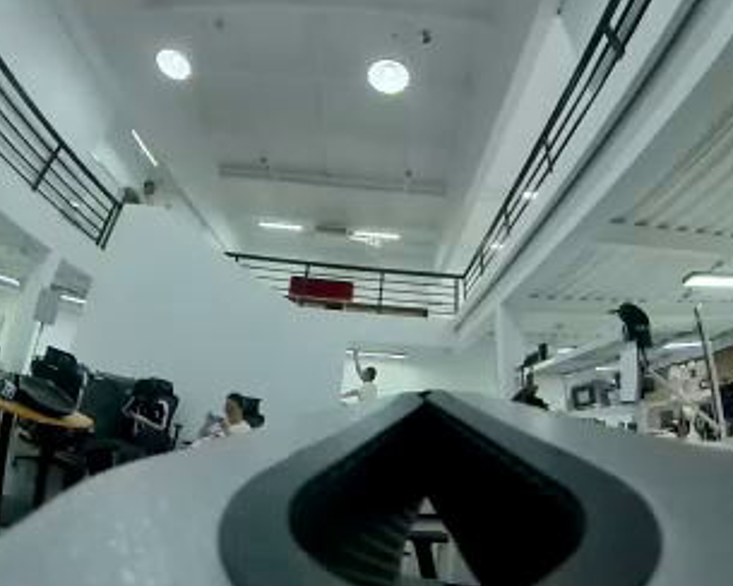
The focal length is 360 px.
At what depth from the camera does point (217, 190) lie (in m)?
7.973

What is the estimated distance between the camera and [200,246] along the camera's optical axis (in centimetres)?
495.4

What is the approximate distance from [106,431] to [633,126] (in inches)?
203.82

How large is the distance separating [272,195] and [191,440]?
5.796 m

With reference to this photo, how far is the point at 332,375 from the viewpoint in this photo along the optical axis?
4536 mm

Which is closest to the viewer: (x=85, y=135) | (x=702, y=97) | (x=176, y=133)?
(x=702, y=97)

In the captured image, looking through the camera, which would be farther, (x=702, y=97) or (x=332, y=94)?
(x=332, y=94)

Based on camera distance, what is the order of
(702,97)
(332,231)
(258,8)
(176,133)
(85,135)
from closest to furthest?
(702,97), (258,8), (85,135), (176,133), (332,231)

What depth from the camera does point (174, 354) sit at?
4.389m

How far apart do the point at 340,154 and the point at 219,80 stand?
2.613m

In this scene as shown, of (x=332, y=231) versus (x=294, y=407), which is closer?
(x=294, y=407)

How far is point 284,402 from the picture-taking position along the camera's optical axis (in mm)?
4360

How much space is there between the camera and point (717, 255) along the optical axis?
241.0 centimetres

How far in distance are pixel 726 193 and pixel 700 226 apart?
515 millimetres

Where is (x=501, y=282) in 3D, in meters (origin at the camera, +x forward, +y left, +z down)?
(3.773, -1.450, -0.089)

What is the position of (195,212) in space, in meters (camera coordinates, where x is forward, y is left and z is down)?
(7.618, 3.799, -1.665)

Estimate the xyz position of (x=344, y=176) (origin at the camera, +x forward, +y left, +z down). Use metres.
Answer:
(7.350, 0.486, -2.427)

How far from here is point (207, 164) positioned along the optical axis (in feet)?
24.112

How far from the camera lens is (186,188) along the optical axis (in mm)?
7026

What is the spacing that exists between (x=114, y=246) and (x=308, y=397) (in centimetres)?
361.8

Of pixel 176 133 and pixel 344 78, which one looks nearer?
pixel 344 78

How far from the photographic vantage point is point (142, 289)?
4685mm

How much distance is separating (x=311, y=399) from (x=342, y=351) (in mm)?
695
